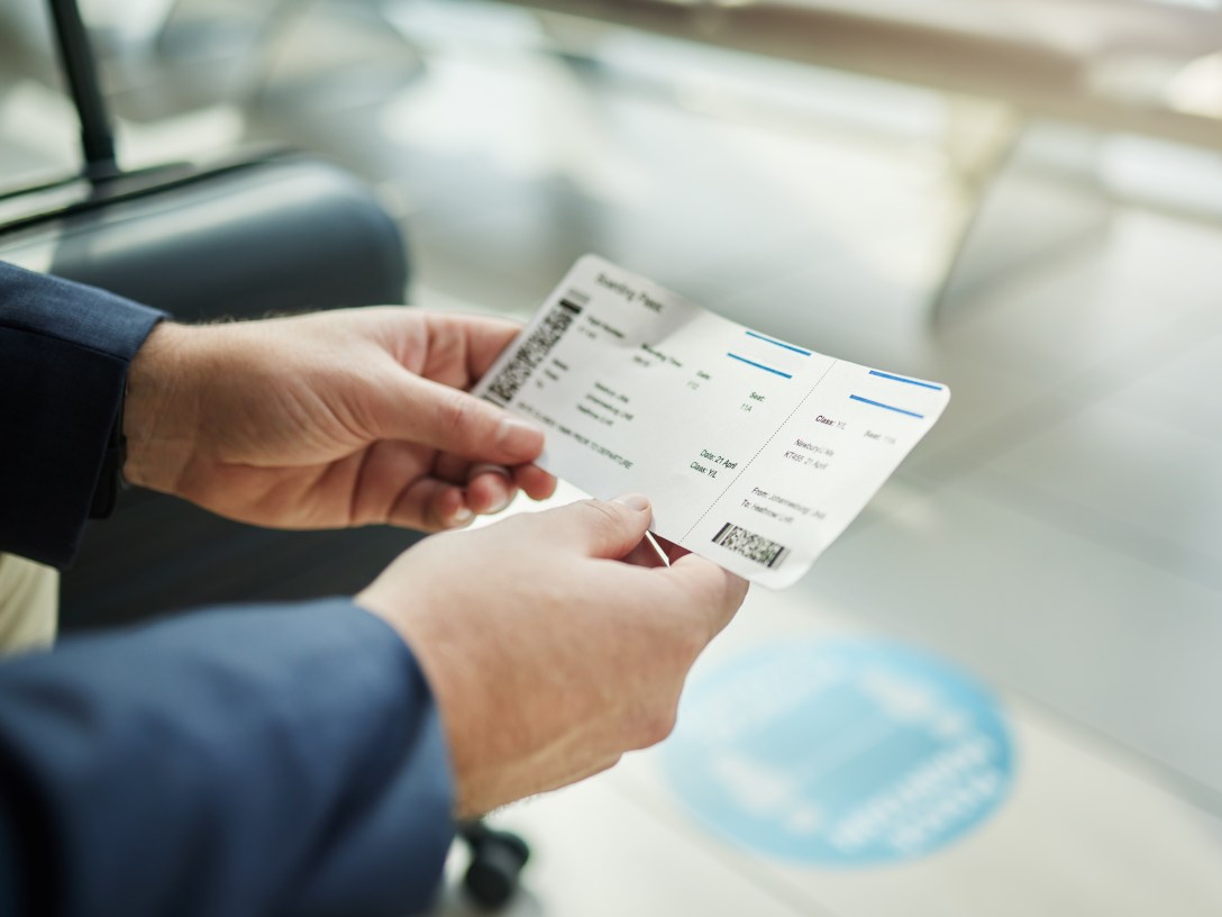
The spot at [522, 586] sits 0.819m from the camera.
The camera is separated from the white paper ticket at [709, 420] by 0.958m.
Comparing how far the spot at [324, 334] and the spot at [587, 587] are from the camera, the nearer is the spot at [587, 587].
The scene depth at the spot at [279, 360] is 1.000m.
